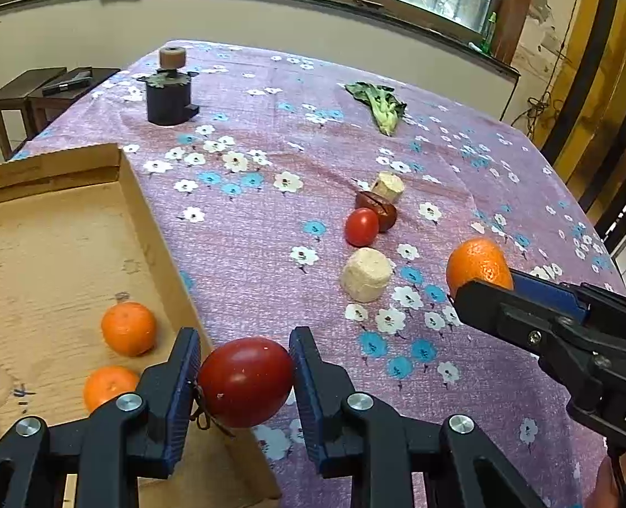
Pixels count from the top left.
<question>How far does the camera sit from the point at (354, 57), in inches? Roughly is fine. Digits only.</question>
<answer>48</answer>
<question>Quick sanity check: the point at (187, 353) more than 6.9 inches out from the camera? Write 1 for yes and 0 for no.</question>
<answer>0</answer>
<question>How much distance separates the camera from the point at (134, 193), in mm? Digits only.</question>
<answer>243</answer>
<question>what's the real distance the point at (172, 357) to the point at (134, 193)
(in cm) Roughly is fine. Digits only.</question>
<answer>20</answer>
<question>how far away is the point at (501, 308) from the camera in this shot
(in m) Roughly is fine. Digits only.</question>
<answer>0.12</answer>
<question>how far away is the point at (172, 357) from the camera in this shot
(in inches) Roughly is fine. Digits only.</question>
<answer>4</answer>
